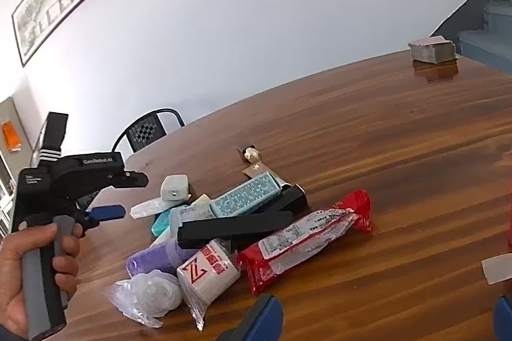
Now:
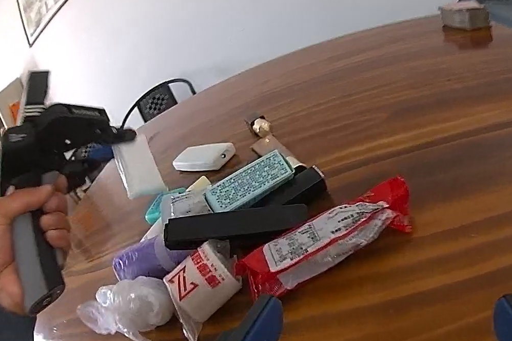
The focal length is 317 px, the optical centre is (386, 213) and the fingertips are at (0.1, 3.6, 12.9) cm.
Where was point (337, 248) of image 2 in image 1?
[315, 241]
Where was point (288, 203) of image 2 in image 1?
[279, 210]
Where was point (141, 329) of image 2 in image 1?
[154, 314]
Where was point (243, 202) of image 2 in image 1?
[242, 211]
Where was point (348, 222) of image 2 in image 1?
[322, 222]
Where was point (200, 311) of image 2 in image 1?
[208, 293]
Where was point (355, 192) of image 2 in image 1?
[329, 202]
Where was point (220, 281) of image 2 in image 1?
[224, 269]
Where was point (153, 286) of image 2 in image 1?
[166, 278]
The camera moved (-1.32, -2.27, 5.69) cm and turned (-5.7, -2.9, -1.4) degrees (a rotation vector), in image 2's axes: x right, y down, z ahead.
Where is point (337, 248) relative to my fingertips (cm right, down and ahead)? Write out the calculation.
Same point in image 1: (315, 241)
Lens distortion: small
Without the rotation = (315, 241) rotated by (5.7, 2.9, 1.4) degrees = (332, 208)
Disparity in y = 208 − 248 = -40 px
Pixels from centre = 208 − 213 = -5 px
Depth = (focal length × move down − pixels from centre × move ahead) ÷ disparity = (317 × (-2.27) − (-5) × 5.69) ÷ (-40) = (-719.59 − (-28.45)) ÷ (-40) = -691.14 ÷ (-40) = 17.3 cm
Right of the camera = (x − centre x) × depth ÷ focal length = (337 − 386) × 17.3 ÷ 317 = -2.7 cm
Down from the camera = (y − centre y) × depth ÷ focal length = (248 − 213) × 17.3 ÷ 317 = 1.9 cm
Offset = (right, down, depth) − fingertips = (-2.7, 1.9, 17.3) − (0.1, 3.6, 12.9) = (-2.8, -1.7, 4.4) cm
Would the fingertips close on that exact spot? no
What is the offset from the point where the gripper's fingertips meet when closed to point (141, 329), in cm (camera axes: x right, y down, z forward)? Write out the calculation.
Same point in image 1: (154, 314)
Lens distortion: too large to triangulate
Estimated depth ≈ 15.8 cm
Right of the camera ≈ -16.9 cm
Down from the camera ≈ 8.0 cm
Offset = (right, down, depth) − fingertips = (-16.9, 8.0, 15.8) − (0.1, 3.6, 12.9) = (-17.0, 4.4, 2.9) cm
Would the fingertips close on that exact spot? no
